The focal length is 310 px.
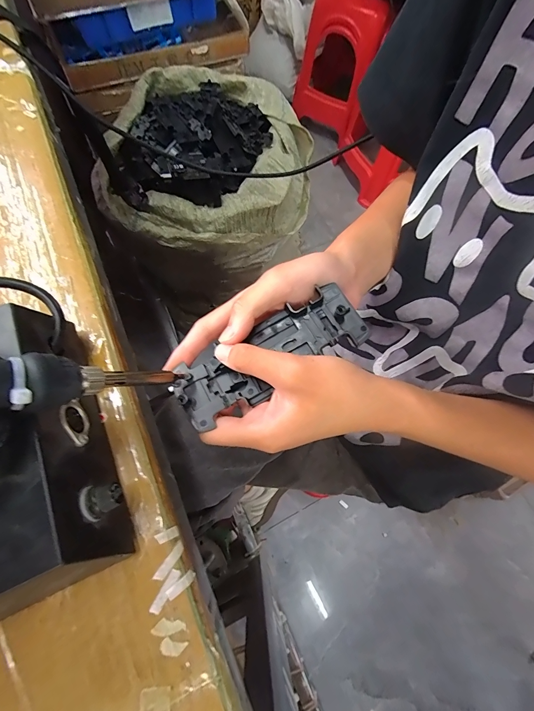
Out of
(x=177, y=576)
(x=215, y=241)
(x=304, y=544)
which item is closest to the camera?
(x=177, y=576)

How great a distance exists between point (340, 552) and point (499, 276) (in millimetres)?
848

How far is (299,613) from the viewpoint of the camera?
78.6 centimetres

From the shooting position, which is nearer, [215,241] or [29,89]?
[29,89]

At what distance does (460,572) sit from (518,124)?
104.2 cm

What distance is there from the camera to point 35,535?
0.115 metres

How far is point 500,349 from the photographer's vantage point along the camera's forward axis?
0.820 ft

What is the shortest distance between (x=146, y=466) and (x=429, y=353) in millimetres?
260

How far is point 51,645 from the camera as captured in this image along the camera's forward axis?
0.466 ft

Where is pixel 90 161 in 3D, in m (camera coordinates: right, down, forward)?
(-0.527, -0.578, 0.914)

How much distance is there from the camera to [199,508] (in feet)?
1.121

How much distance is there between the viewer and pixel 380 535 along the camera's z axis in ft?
2.811

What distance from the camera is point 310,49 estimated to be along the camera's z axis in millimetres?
1211

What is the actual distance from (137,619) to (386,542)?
2.931 ft

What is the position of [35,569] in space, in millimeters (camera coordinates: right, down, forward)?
(-84, 78, 112)

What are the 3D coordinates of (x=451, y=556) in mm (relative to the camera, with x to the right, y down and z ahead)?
(510, 556, 847)

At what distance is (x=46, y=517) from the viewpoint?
11.7 centimetres

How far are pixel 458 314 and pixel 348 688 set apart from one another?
96.9 cm

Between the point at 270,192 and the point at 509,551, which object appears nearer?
the point at 270,192

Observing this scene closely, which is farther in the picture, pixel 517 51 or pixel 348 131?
pixel 348 131

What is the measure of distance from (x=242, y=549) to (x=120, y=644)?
685 mm

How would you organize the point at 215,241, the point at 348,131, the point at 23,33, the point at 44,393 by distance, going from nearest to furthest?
the point at 44,393, the point at 23,33, the point at 215,241, the point at 348,131

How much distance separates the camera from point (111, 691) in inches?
5.46
